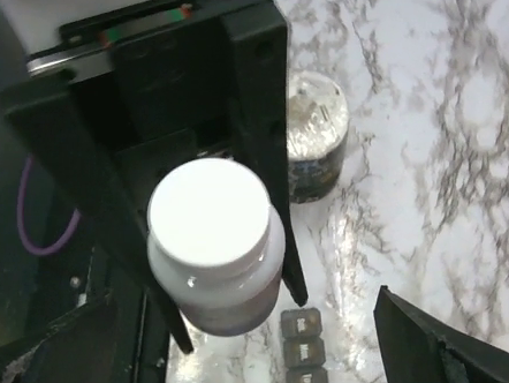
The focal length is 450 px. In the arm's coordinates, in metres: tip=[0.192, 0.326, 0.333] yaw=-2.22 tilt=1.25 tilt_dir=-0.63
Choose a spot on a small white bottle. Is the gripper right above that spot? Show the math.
Small white bottle: pixel (217, 232)
Spot straight below the gripper: (249, 315)
Offset right in the image ≈ -0.008 m
Offset up in the image ≈ 0.019 m
Image right, in the arm's axes = (cos(yaw), sin(yaw)) = (cos(-2.22), sin(-2.22)) = (-0.605, -0.797)
Image up, in the arm's axes = (-sin(yaw), cos(yaw)) = (0.797, -0.605)
Move = offset right · image right + offset up · image up = -0.008 · (-0.605, -0.797) + 0.019 · (0.797, -0.605) = (0.020, -0.005) m
Goal = tip + move = (0.192, 0.326) + (0.020, -0.005) = (0.212, 0.321) m
Distance to move = √(0.020² + (-0.005)²) = 0.021 m
Lined up (within 0.02 m)? 0.021 ≥ 0.02, so no
